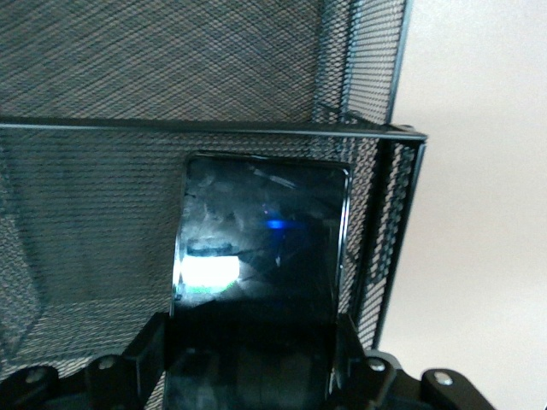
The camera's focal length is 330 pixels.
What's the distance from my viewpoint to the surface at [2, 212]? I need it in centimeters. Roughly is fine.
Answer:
The camera is 26 centimeters from the surface at [2, 212].
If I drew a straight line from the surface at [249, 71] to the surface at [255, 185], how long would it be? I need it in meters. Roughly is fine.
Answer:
0.15 meters
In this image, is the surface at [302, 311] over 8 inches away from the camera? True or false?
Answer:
false
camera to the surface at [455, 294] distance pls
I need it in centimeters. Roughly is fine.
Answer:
Depth: 40 centimeters.
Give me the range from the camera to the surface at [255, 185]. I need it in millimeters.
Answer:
The depth is 146 millimeters.
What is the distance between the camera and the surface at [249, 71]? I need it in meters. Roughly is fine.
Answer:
Roughly 0.26 meters from the viewpoint.
